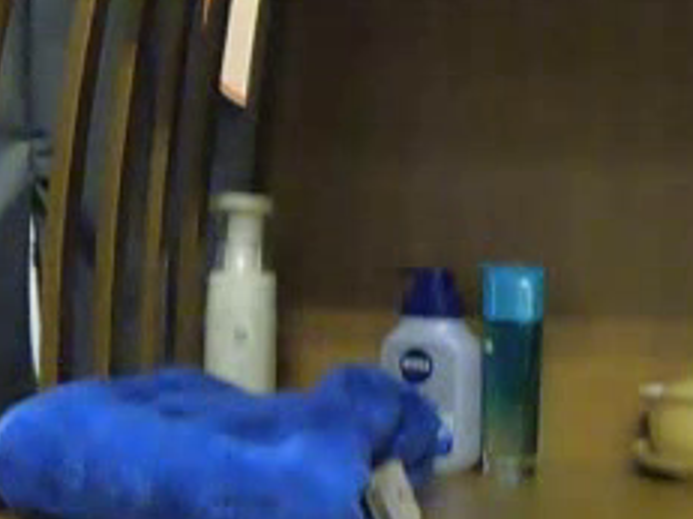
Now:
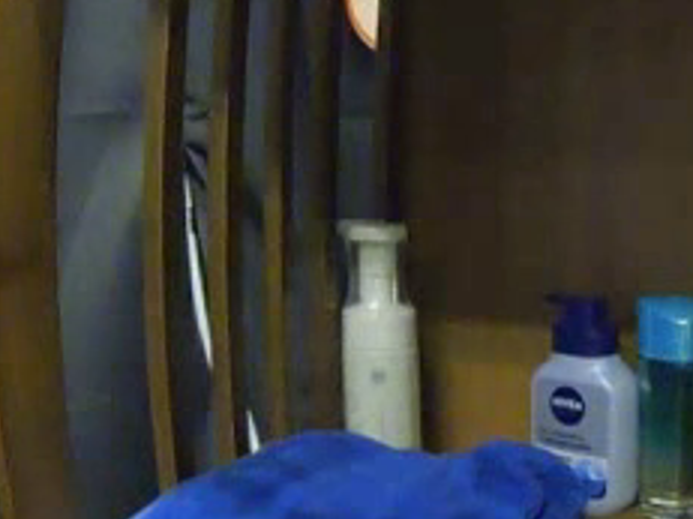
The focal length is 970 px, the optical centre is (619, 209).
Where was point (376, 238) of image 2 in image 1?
[245, 207]
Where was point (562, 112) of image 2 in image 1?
[418, 117]
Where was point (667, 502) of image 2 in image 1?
[510, 461]
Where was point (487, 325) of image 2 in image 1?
[337, 311]
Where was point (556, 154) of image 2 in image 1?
[410, 153]
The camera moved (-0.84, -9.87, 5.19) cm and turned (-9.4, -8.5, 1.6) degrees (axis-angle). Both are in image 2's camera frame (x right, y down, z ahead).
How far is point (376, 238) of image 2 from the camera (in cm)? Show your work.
Same point in image 1: (245, 207)
Lens distortion: too large to triangulate
Depth by eye ≈ 46.9 cm
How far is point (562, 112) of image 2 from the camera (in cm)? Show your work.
Same point in image 1: (418, 117)
Lens distortion: too large to triangulate
Depth by eye ≈ 52.8 cm
